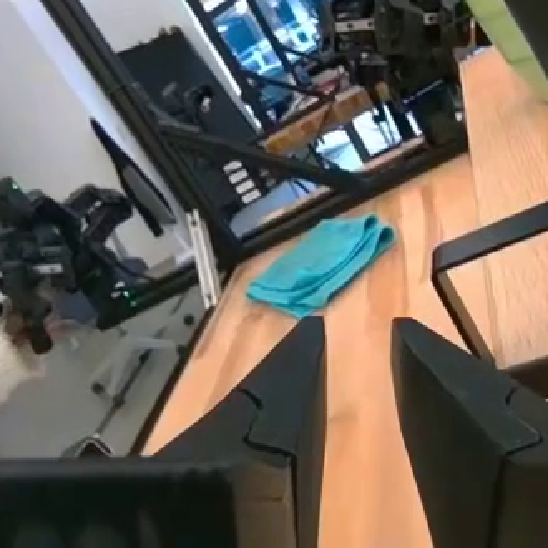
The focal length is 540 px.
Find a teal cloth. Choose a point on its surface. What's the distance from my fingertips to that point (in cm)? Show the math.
Where the fingertips would meet: at (372, 342), depth ≈ 10.9 cm
Teal cloth: at (342, 246), depth ≈ 63.1 cm
Ahead = object depth - fingertip depth = 63.1 - 10.9 = 52.2 cm
Right of the fingertips ≈ 1.6 cm
Down from the fingertips ≈ -2.2 cm
Distance = √(ahead² + right² + down²) = √(52.2² + 1.6² + (-2.2)²) = 52.3 cm
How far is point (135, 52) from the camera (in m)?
4.512
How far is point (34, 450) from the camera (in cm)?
286.1
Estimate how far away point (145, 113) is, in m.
0.769
